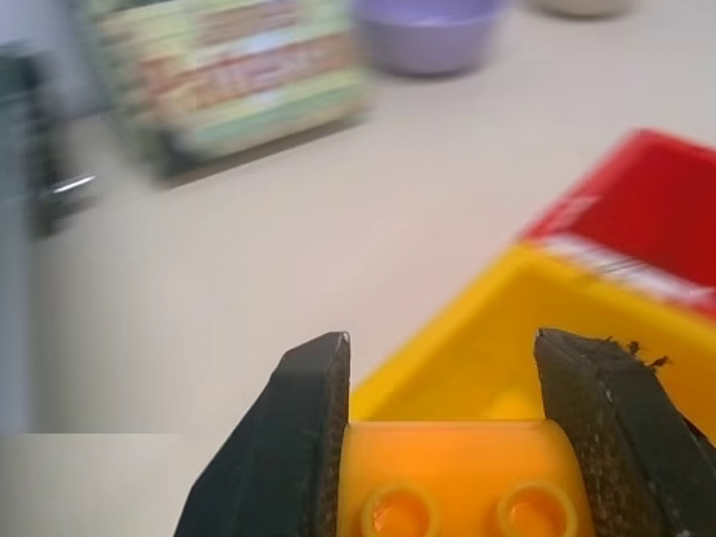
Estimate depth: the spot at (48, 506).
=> 250 mm.
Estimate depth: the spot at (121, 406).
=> 287 mm.
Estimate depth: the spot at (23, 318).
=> 260 mm.
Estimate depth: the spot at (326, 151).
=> 455 mm.
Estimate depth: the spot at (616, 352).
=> 87 mm.
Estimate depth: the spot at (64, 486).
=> 256 mm.
